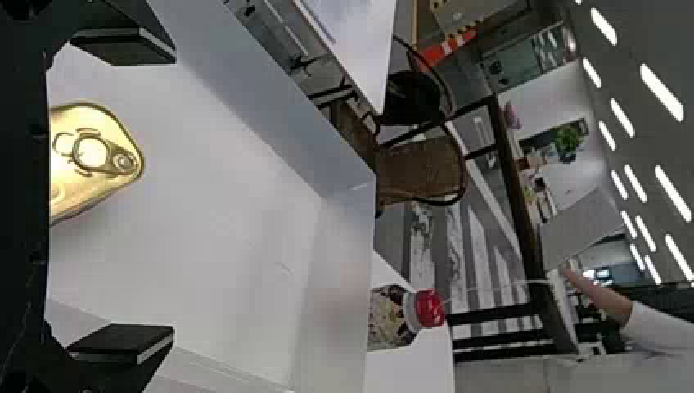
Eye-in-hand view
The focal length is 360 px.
* **gold rectangular tin pixel:** (x=90, y=161)
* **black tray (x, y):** Black tray not found
